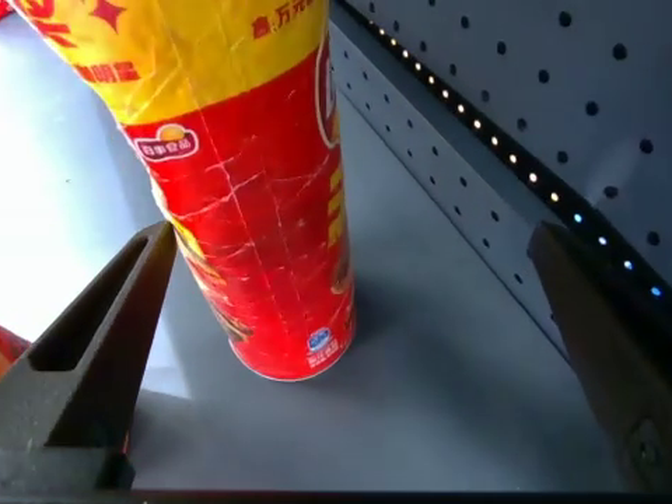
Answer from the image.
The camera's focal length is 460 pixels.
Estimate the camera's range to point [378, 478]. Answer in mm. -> 203
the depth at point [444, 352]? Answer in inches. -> 9.1
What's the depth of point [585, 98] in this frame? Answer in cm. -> 18.1
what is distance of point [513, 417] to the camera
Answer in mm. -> 212
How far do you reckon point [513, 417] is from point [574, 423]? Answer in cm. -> 2.6
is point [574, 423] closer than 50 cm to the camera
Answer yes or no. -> yes
